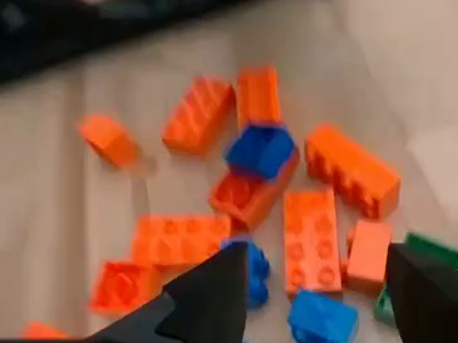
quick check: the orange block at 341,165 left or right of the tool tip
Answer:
Right
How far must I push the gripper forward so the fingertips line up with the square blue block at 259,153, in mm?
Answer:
142 millimeters
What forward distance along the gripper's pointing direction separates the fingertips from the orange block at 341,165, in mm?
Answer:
137 millimeters
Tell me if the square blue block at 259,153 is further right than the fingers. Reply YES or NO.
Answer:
NO
